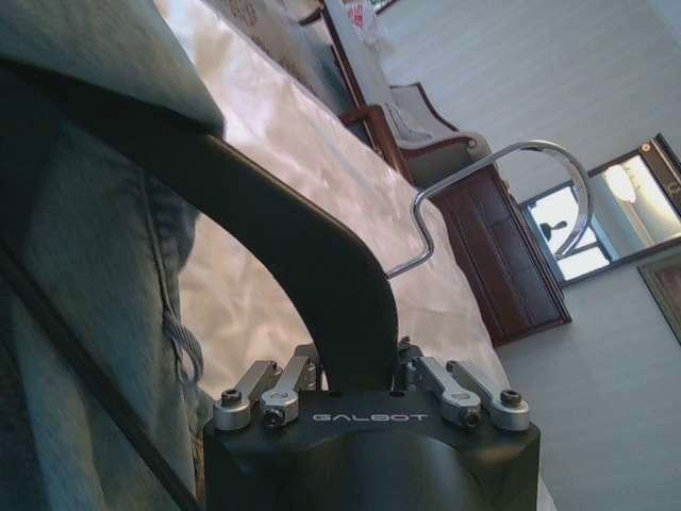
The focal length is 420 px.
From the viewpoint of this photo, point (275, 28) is 117.3in away.
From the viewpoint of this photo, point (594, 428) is 110.3in away.
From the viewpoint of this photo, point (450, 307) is 41.2in away.
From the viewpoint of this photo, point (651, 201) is 109.2in away.
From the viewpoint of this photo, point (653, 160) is 109.2in away.
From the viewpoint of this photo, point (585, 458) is 110.4in away.
